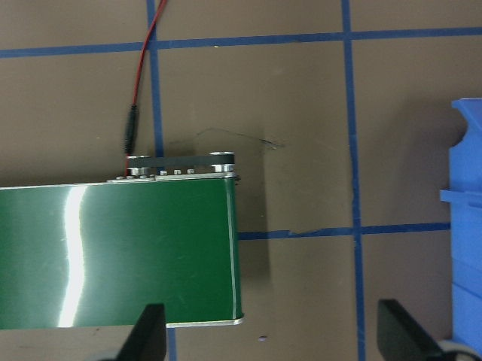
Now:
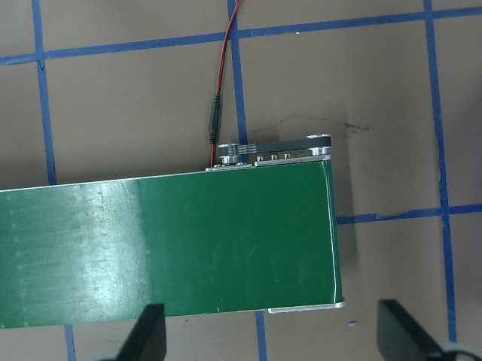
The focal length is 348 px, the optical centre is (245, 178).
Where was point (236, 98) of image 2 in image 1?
[153, 109]
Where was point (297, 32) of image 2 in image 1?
[216, 46]
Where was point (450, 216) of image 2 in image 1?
[362, 236]
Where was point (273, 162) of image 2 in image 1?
[174, 177]
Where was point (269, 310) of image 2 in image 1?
[166, 325]
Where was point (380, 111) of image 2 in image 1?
[296, 129]
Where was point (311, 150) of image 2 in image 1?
[214, 166]
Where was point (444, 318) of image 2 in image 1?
[353, 336]
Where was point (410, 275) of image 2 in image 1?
[321, 293]
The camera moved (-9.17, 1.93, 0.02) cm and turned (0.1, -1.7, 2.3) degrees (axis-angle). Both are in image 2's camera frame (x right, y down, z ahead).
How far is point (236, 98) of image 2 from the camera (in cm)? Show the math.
In image 1: (153, 109)
Lens distortion: small
Corrected for the turn = (153, 109) rotated by (-0.1, 1.7, -2.3) degrees = (161, 114)
Disparity in x = 161 - 236 = -75 px
Pixels from centre = 161 - 245 = -84 px
Depth = (focal length · move right - pixels from centre · move ahead) / disparity = (348 · (-9.17) - (-84) · 0.02) / (-75) = (-3191.16 - (-1.68)) / (-75) = -3189.48 / (-75) = 42.5 cm
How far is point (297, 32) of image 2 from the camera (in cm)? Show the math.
In image 1: (216, 46)
Lens distortion: small
Corrected for the turn = (216, 46) rotated by (-0.1, 1.7, -2.3) degrees = (221, 48)
Disparity in x = 221 - 297 = -76 px
Pixels from centre = 221 - 245 = -24 px
Depth = (focal length · move right - pixels from centre · move ahead) / disparity = (348 · (-9.17) - (-24) · 0.02) / (-76) = (-3191.16 - (-0.48)) / (-76) = -3190.68 / (-76) = 42.0 cm
